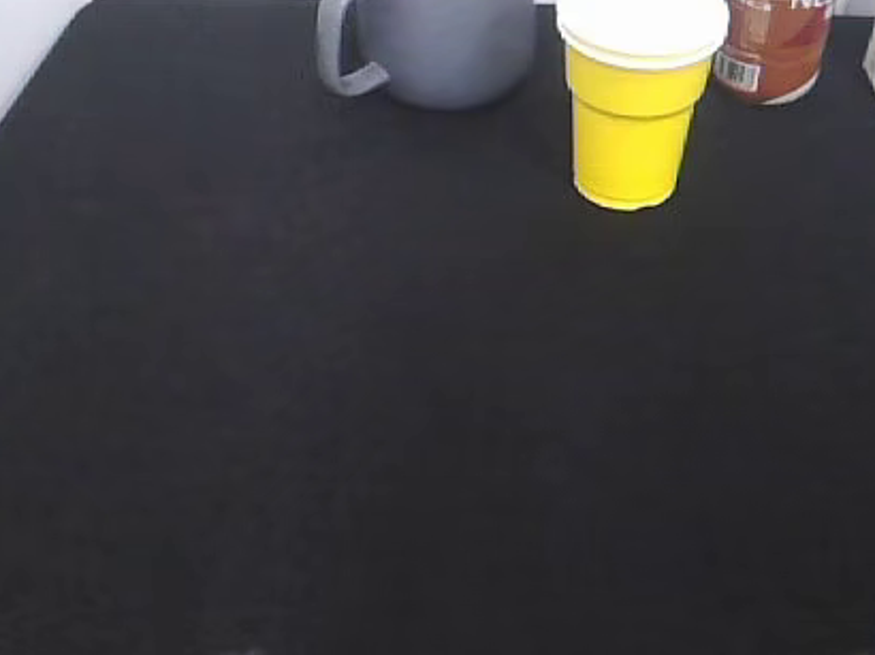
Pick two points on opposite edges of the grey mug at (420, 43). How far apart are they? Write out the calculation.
Real size ≈ 11.1 cm
Endpoints: (316, 43), (534, 43)
Size in the image = 534 − 316 = 218 px
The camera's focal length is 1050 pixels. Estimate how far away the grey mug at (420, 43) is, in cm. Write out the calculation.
Depth = focal length × real size / size in the image = 1050 × 11.1 / 218 = 53.5 cm
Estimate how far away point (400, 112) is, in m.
0.532
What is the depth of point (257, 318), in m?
0.421
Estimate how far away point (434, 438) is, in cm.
37.8
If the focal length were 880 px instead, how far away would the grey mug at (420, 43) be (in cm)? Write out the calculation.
Depth = focal length × real size / size in the image = 880 × 11.1 / 218 = 44.8 cm
